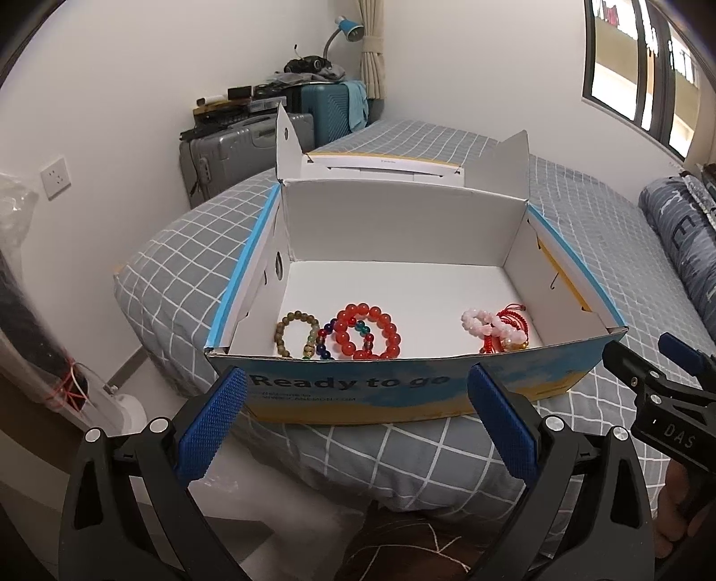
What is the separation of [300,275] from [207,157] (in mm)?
575

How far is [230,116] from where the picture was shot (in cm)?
69.5

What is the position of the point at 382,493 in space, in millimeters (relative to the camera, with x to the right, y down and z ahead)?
(27, 199, 220)

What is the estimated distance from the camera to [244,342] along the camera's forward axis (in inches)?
7.56

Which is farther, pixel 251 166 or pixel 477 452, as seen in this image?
pixel 251 166

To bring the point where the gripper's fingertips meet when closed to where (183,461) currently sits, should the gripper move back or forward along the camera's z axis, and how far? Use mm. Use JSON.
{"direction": "back", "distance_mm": 75}

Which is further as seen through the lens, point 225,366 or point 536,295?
point 536,295

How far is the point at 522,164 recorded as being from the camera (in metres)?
0.322

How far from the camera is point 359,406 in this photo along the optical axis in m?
0.191

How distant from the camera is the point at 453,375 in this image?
0.161 metres

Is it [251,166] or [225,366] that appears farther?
[251,166]

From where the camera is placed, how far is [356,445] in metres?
0.223

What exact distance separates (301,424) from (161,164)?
0.903m

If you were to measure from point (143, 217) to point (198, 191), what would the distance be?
0.214 metres

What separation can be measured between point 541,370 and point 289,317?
255 mm

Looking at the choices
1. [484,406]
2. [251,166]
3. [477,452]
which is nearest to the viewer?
[484,406]

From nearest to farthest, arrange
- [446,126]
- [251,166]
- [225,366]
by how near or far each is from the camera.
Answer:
[225,366], [251,166], [446,126]

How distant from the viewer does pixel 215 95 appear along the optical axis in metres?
0.697

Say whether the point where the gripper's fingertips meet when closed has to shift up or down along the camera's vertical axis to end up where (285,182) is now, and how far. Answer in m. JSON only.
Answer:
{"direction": "up", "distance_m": 0.164}

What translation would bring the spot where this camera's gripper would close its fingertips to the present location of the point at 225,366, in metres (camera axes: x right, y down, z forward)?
(-0.076, 0.008, 0.014)

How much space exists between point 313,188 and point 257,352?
0.197m

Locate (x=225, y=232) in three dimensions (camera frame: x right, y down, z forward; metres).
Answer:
(-0.222, -0.105, 0.424)

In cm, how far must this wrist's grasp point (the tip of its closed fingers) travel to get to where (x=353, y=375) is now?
2.4

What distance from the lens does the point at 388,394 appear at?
17.6 centimetres

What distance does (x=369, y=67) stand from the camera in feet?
3.087

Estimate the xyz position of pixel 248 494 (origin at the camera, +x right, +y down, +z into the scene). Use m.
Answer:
(-0.311, 0.583, 0.598)

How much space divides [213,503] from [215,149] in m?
1.023
